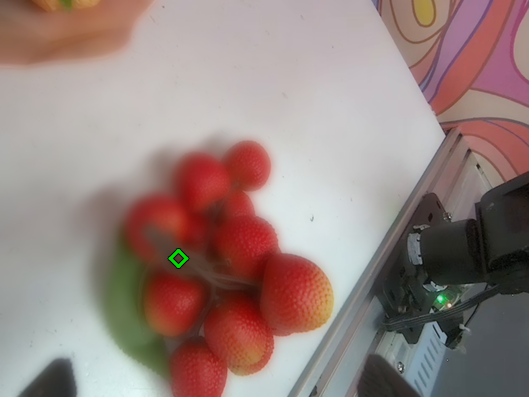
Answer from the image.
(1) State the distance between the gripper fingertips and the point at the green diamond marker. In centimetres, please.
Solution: 8.1
